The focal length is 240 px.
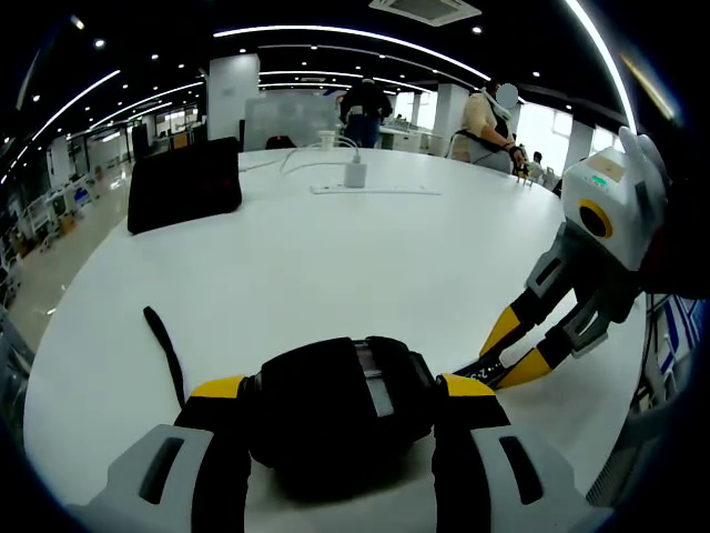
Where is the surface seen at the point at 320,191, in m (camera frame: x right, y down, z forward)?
(-0.061, -0.159, 0.450)

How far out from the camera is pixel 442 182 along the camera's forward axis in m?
0.64

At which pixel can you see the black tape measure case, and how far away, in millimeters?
(337,411), 64 millimeters

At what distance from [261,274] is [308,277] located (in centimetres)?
5.3

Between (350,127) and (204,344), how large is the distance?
284.5 cm

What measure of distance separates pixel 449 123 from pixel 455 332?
21.158 ft

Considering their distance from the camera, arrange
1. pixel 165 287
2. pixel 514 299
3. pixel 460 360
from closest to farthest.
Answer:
1. pixel 460 360
2. pixel 165 287
3. pixel 514 299

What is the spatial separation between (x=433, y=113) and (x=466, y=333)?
22.587 ft

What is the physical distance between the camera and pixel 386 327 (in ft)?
0.66

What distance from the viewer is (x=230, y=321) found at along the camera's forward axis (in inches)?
7.38

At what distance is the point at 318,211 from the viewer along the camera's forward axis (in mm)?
379

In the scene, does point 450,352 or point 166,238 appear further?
point 166,238

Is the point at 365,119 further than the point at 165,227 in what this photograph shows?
Yes

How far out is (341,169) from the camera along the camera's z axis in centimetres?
62.4

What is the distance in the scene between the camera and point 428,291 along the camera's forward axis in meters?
0.24

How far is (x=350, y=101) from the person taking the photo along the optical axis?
2.19 meters

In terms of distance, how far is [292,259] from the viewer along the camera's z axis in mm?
267

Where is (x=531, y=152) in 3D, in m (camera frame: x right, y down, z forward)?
(4.056, -2.643, 3.575)
